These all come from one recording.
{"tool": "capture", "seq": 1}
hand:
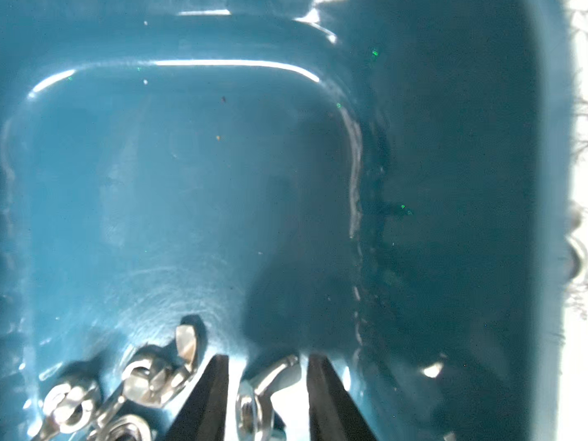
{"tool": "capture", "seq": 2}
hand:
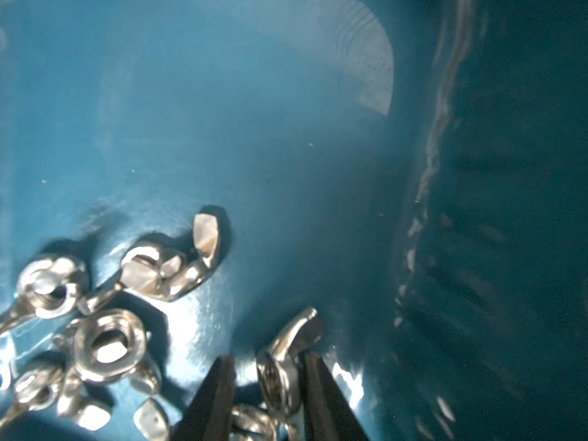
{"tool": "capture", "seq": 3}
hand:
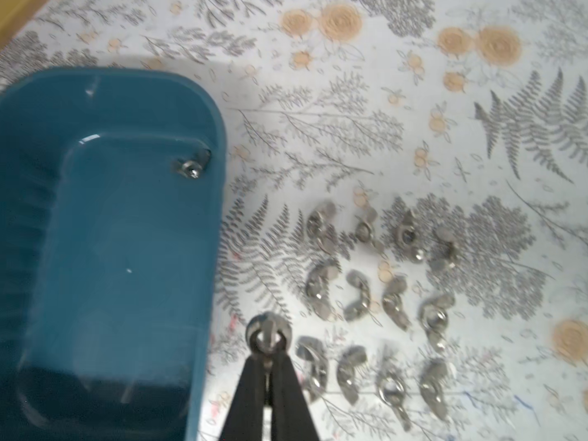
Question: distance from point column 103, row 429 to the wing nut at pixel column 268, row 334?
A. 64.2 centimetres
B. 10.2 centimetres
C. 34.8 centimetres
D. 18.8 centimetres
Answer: D

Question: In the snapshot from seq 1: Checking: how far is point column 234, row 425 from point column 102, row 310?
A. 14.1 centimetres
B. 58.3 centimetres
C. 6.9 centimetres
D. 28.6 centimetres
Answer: C

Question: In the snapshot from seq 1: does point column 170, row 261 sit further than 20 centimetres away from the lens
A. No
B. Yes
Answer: A

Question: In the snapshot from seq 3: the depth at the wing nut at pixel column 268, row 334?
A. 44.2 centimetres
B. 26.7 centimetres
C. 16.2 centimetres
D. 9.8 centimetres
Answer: D

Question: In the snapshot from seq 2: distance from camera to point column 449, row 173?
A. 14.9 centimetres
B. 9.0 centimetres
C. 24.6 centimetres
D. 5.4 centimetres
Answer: B

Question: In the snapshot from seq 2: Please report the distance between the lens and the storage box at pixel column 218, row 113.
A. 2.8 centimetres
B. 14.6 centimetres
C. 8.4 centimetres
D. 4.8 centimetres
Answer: C

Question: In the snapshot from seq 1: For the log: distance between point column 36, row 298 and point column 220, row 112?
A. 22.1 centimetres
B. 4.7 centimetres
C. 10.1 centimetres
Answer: C

